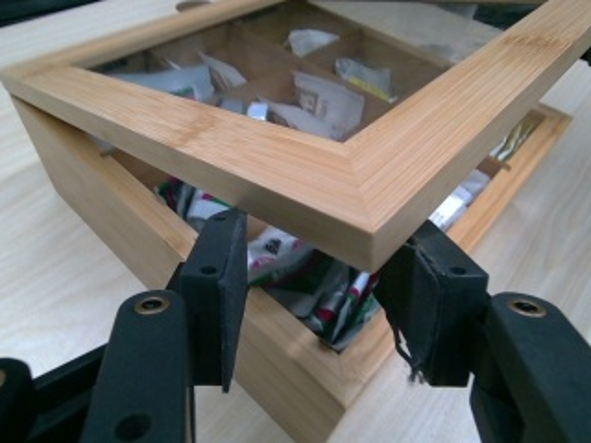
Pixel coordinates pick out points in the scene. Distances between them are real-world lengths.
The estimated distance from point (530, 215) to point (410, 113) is 22 cm.
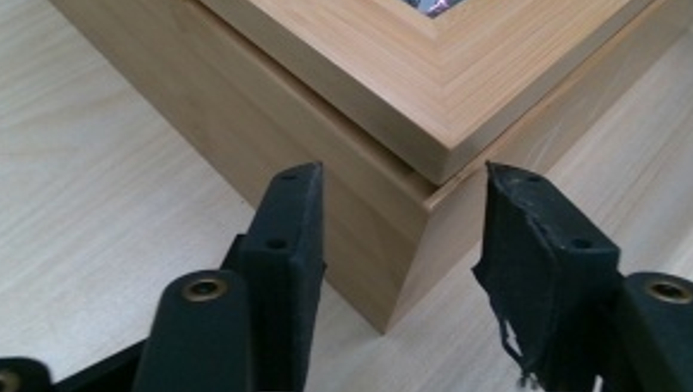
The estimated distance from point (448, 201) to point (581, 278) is 3 cm.
